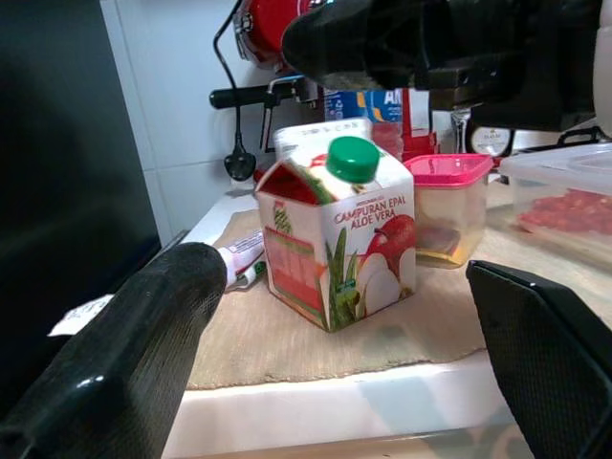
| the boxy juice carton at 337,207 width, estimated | 9 cm. |
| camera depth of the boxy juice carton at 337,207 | 19 cm. |
